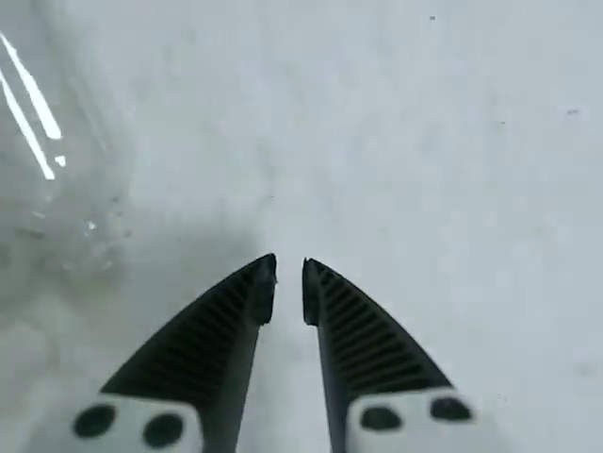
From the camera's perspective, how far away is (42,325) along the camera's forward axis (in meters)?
0.148

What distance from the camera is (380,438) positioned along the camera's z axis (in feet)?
0.236

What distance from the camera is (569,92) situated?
17.6 centimetres

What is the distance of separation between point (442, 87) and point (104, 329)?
15.6 cm

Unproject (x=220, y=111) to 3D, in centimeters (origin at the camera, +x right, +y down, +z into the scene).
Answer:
(-3.3, -4.2, 15.7)

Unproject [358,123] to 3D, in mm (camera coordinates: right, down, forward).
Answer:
(18, -40, 165)

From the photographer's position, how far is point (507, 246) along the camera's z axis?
172 mm

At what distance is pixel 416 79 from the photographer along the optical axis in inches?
6.58

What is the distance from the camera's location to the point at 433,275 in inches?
6.71

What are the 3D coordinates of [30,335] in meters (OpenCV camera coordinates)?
(-0.097, 0.037, 0.147)

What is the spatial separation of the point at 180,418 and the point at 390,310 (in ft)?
0.347

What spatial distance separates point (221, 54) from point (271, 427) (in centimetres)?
14.1

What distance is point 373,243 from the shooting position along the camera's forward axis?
16.7 centimetres

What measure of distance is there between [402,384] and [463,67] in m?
0.133

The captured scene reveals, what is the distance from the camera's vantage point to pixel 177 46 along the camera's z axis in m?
0.154

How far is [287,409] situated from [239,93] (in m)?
0.120

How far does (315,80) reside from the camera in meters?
0.163

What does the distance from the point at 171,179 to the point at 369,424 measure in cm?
11.4
